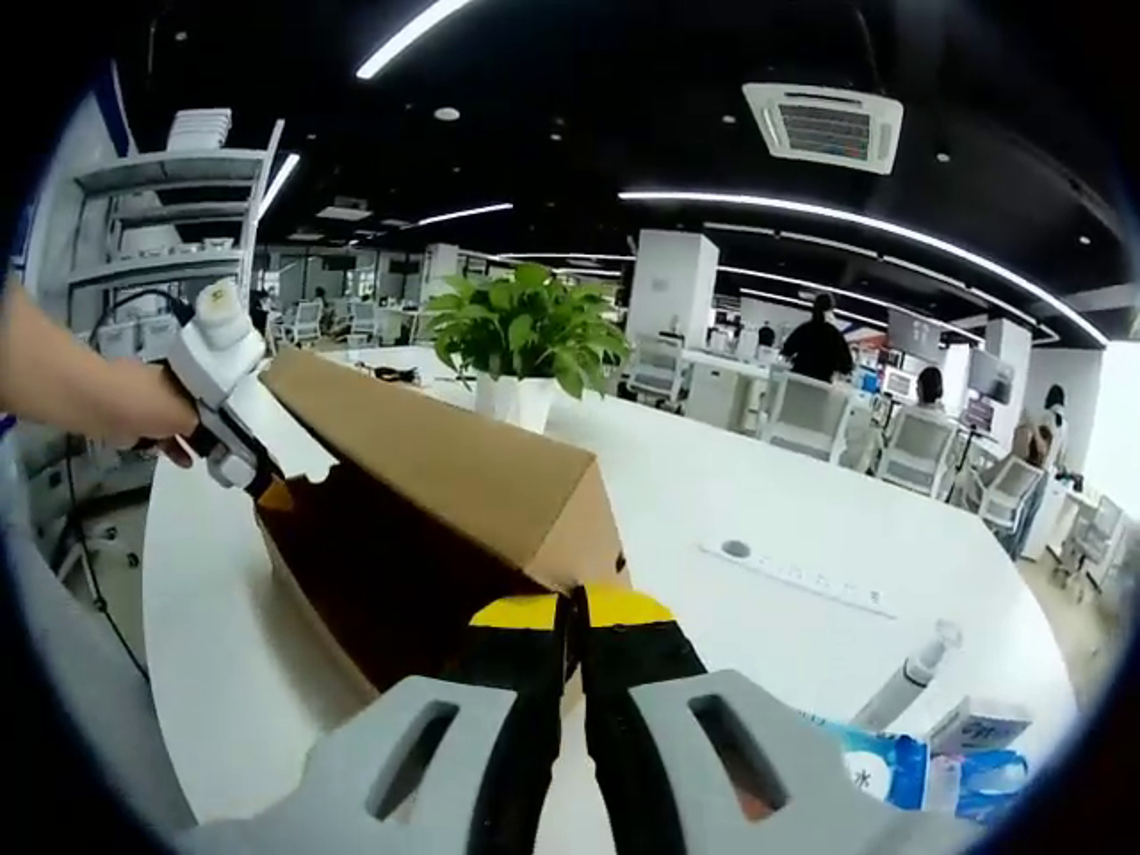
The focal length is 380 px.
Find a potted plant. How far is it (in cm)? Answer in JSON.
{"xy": [526, 339], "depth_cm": 56.3}
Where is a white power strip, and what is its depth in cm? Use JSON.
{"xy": [791, 576], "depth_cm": 38.0}
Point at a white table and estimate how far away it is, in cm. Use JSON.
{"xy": [804, 640], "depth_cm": 27.5}
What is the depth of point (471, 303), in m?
0.62
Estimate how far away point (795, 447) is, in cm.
184.2
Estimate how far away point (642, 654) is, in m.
0.07
